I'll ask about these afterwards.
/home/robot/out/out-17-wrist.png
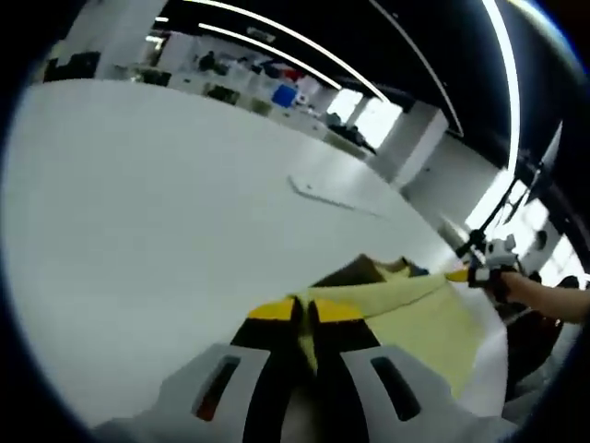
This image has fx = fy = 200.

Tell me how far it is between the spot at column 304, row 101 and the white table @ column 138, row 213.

5.427 meters

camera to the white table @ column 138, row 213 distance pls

0.120 meters

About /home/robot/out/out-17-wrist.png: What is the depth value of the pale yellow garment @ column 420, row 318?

0.177 meters

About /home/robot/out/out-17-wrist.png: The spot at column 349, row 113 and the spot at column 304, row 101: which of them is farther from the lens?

The spot at column 349, row 113

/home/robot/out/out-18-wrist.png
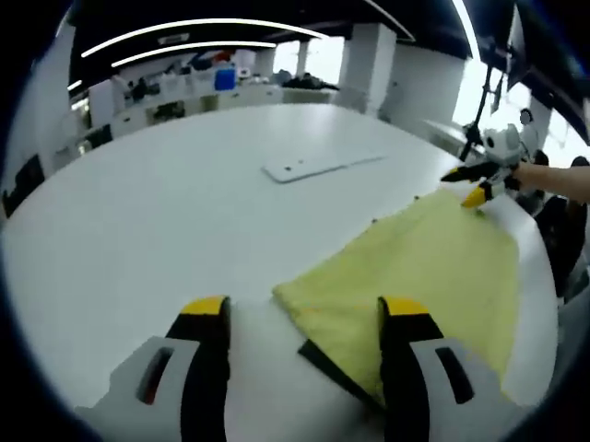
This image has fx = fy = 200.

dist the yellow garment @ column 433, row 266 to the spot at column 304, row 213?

0.151 meters

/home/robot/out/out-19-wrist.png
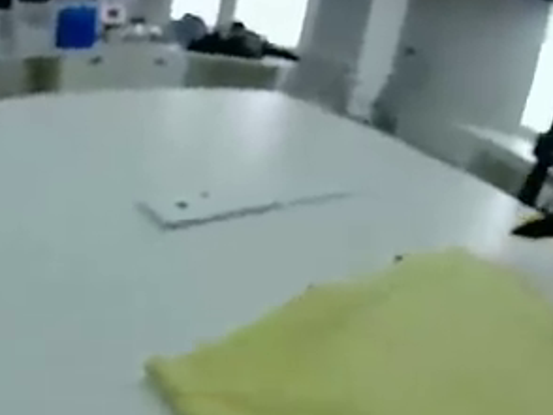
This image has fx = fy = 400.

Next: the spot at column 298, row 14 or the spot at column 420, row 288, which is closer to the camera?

The spot at column 420, row 288

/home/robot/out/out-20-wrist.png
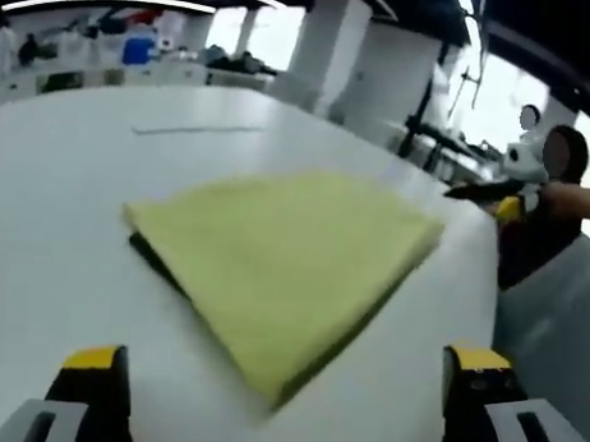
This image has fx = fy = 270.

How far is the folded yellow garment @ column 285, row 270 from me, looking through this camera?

0.216 meters

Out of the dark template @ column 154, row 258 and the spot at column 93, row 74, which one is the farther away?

The spot at column 93, row 74

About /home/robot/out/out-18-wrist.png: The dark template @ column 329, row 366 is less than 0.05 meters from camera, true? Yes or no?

No

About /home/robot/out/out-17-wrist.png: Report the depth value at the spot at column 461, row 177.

3.409 meters

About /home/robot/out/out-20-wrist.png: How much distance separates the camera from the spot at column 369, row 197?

0.413 meters

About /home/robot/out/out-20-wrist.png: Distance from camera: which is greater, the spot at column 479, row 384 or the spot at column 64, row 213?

The spot at column 64, row 213

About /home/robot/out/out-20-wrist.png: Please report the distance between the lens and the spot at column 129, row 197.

0.241 meters

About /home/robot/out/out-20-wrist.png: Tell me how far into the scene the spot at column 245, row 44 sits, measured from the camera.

5.092 meters

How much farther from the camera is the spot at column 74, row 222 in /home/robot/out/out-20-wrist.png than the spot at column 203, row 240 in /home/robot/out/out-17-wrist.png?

0.042 meters

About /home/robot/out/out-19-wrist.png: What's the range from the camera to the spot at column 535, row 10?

3.506 meters

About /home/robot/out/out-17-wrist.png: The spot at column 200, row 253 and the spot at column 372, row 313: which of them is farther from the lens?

The spot at column 372, row 313

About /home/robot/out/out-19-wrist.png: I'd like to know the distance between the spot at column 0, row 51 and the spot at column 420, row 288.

2.154 meters

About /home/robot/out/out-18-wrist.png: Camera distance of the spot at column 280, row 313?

0.125 meters

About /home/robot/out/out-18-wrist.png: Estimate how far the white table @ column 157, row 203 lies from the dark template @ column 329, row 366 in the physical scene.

0.250 meters

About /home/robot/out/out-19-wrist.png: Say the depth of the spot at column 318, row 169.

0.546 meters

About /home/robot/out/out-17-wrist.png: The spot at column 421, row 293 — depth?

0.216 meters

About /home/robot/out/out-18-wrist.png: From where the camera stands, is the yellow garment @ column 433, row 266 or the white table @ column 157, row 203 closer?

The yellow garment

